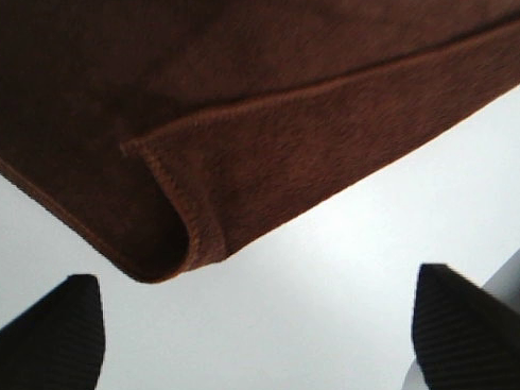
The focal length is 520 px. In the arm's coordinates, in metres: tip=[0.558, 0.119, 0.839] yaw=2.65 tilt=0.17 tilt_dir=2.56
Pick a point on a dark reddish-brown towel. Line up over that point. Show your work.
Dark reddish-brown towel: pixel (176, 91)
Where the gripper would land: (209, 160)
Gap right in the picture ≈ -0.011 m
Gap up in the picture ≈ 0.026 m
Picture right, in the arm's axes = (cos(yaw), sin(yaw)) = (cos(2.65), sin(2.65)) = (-0.882, 0.472)
Picture up, in the arm's axes = (-sin(yaw), cos(yaw)) = (-0.472, -0.882)
Move = gap right × picture right + gap up × picture up = -0.011 × (-0.882, 0.472) + 0.026 × (-0.472, -0.882) = (-0.003, -0.028) m
Target = tip + move = (0.558, 0.119) + (-0.003, -0.028) = (0.555, 0.091) m
Distance to move = √((-0.003)² + (-0.028)²) = 0.028 m
Lined up to begin with (within 0.02 m)? 0.028 ≥ 0.02, so no
